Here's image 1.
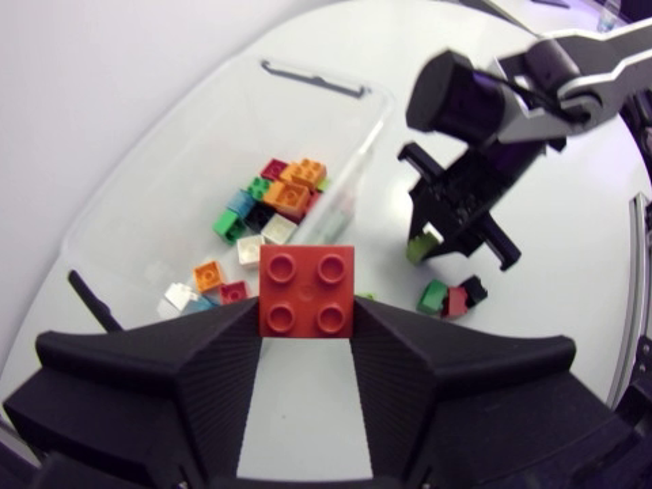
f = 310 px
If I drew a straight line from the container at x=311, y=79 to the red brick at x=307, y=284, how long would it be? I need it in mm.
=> 243
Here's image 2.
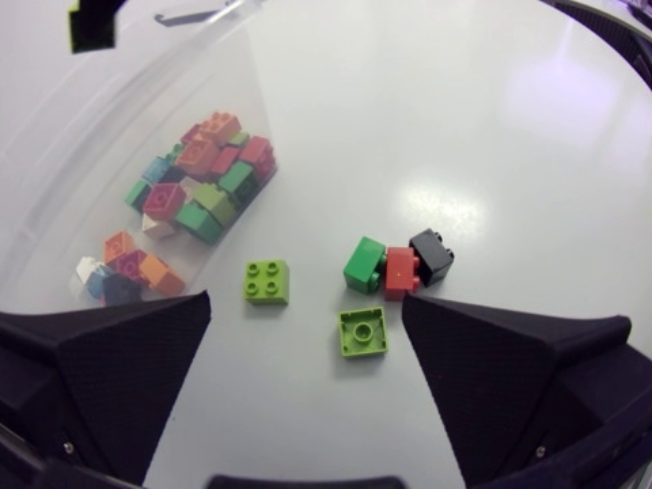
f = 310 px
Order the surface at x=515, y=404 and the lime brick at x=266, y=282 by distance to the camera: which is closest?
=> surface at x=515, y=404
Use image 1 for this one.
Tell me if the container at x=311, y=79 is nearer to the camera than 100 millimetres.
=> No
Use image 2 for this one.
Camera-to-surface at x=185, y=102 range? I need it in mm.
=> 165
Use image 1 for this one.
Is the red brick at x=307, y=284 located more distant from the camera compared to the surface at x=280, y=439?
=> No
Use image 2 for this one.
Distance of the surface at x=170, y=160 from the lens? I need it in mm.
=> 179
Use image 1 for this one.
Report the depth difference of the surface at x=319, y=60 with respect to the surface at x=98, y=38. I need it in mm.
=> 243
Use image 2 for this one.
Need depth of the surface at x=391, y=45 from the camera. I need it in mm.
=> 392
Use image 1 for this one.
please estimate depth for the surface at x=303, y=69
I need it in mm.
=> 270
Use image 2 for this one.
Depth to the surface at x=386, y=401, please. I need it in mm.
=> 199
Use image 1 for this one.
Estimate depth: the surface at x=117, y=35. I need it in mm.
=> 317
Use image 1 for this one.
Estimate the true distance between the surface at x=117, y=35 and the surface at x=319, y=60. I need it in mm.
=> 386
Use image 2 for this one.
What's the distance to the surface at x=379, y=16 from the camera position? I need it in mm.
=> 447
